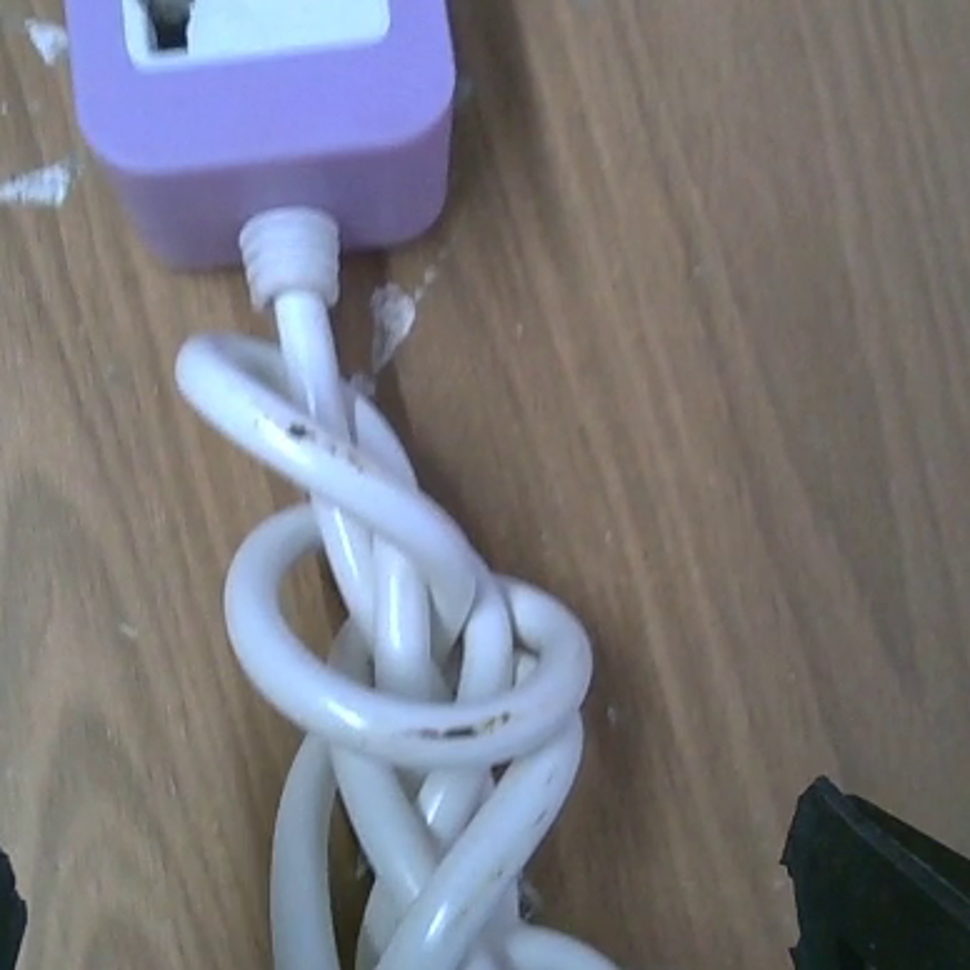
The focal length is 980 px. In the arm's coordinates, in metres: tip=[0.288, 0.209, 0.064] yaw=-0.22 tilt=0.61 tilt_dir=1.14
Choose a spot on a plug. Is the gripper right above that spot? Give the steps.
Plug: pixel (263, 63)
Where the gripper would land: (377, 818)
Gap right in the image ≈ -0.014 m
Gap up in the image ≈ 0.093 m
Image right, in the arm's axes = (cos(yaw), sin(yaw)) = (cos(-0.22), sin(-0.22)) = (0.976, -0.218)
Image up, in the arm's axes = (-sin(yaw), cos(yaw)) = (0.218, 0.976)
Move = gap right * image right + gap up * image up = -0.014 * (0.976, -0.218) + 0.093 * (0.218, 0.976) = (0.007, 0.094) m
Goal = tip + move = (0.288, 0.209) + (0.007, 0.094) = (0.295, 0.303) m
Length of the move = sqrt(0.007^2 + 0.094^2) = 0.094 m
Lined up (within 0.02 m)? 0.094 >= 0.02, so no
